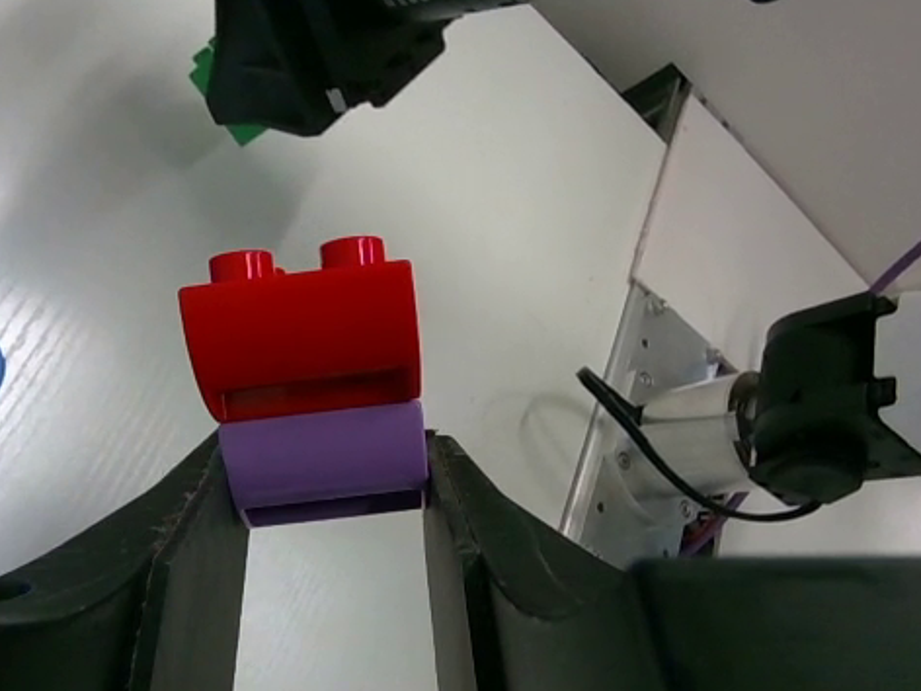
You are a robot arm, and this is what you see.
Which border of the frame, right or left, lies nearest the red lego at [301, 342]?

left

Which of the red lego at [301, 342] or the purple lego at [354, 461] would a wiper moving downward from the image's top border reach sooner?

the red lego

If a banner gradually covered the image from the top down, which of the purple lego at [354, 461] or the red lego at [301, 342] would be hidden first?

the red lego

